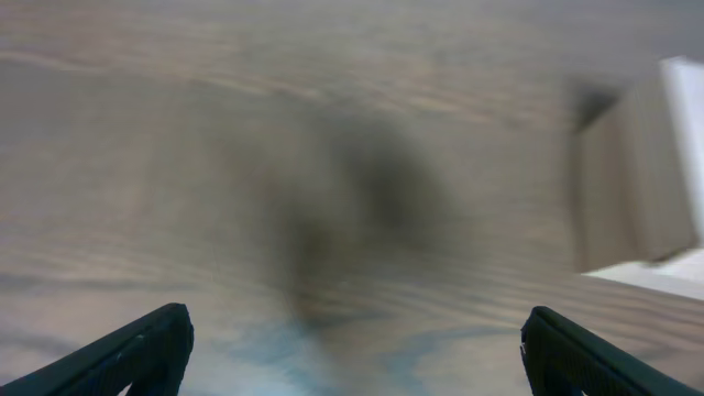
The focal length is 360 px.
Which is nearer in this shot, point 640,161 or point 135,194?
point 640,161

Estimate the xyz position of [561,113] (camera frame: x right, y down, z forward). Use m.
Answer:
(0.199, -0.081, 0.341)

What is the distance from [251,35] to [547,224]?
0.334 metres

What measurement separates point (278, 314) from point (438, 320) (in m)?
0.118

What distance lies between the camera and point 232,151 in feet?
1.025

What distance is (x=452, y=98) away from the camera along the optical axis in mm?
343

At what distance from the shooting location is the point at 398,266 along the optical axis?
0.279 m

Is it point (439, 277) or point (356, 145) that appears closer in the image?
point (439, 277)

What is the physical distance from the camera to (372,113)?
33.3 centimetres

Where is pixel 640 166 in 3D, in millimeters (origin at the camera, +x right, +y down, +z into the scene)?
(196, -22, 243)

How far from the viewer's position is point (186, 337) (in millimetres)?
97

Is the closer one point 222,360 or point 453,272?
point 222,360

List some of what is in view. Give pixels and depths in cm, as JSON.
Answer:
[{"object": "box", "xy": [631, 180], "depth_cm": 24.8}]

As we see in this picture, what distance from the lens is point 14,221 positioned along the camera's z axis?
0.922ft

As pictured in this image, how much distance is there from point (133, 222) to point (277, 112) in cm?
15.2

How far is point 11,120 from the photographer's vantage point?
1.036ft

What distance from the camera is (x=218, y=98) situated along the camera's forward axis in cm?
33.3

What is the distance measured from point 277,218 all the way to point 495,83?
0.248 meters
